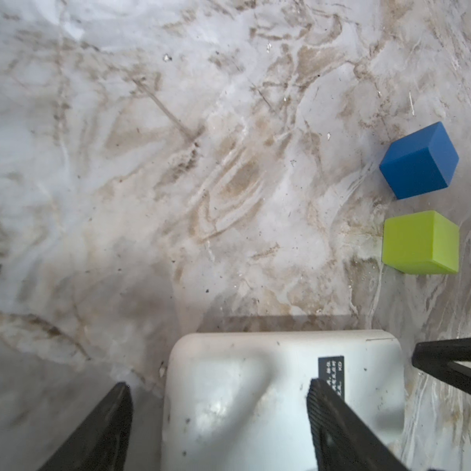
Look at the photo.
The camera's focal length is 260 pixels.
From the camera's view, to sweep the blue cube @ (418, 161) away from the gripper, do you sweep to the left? no
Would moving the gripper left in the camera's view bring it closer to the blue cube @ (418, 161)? no
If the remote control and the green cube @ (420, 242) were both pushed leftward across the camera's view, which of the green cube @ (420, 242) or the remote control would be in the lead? the remote control
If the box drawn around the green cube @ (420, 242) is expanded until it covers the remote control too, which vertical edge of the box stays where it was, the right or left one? right
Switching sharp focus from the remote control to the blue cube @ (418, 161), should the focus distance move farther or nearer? farther
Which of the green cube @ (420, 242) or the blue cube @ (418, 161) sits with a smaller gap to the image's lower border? the green cube
